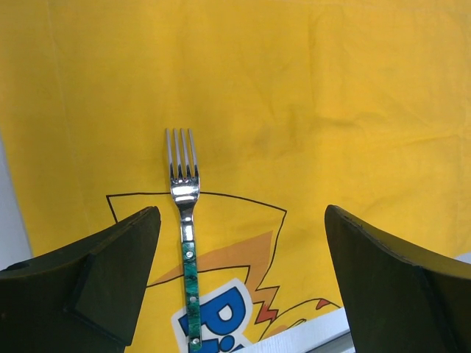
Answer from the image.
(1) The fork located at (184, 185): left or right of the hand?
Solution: left
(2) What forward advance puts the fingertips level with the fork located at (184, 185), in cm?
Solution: 7.0 cm
